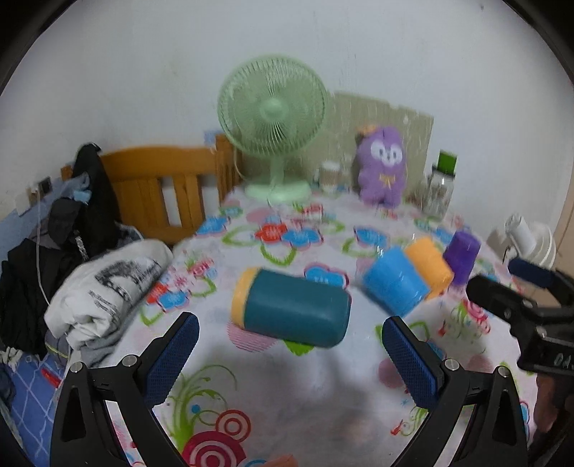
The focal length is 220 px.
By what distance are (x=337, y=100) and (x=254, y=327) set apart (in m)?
0.592

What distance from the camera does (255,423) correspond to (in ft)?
0.468

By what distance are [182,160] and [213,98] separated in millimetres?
212

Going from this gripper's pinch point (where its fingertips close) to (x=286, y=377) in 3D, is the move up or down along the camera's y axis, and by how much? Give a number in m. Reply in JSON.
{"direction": "down", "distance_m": 0.084}

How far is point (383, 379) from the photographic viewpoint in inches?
7.05

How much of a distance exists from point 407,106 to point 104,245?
1.088 meters

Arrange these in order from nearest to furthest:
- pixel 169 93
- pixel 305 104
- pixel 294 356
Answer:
pixel 294 356 < pixel 305 104 < pixel 169 93

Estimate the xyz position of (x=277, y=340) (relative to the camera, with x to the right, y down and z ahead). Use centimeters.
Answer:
(-1.3, 9.4, 21.7)

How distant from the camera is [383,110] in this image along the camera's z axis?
493 millimetres

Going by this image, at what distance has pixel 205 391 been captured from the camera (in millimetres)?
162

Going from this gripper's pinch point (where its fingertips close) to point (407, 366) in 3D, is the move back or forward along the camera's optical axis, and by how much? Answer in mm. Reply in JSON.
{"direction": "back", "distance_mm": 54}

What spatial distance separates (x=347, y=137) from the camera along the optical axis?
55.4cm

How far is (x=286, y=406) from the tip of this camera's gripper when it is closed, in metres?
0.105

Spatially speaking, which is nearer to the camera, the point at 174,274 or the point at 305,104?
the point at 174,274

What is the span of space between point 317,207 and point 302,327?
34.9 cm

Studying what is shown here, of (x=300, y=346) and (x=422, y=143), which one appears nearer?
(x=300, y=346)

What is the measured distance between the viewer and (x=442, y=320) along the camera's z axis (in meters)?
0.238

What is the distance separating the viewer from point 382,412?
14.9 centimetres

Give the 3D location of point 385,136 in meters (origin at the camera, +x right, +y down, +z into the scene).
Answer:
(0.263, -0.312, 0.507)

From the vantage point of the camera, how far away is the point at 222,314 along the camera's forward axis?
240 mm

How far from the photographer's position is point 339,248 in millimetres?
364

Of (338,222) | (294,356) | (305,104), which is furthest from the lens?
(338,222)

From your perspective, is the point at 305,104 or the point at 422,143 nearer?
the point at 305,104

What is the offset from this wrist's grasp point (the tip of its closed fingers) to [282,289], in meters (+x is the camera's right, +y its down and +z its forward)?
(-0.007, 0.002, 0.075)

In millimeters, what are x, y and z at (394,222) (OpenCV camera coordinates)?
(241, -64, 466)

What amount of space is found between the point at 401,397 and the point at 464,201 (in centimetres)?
75.6

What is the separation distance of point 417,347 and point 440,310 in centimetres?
24.1
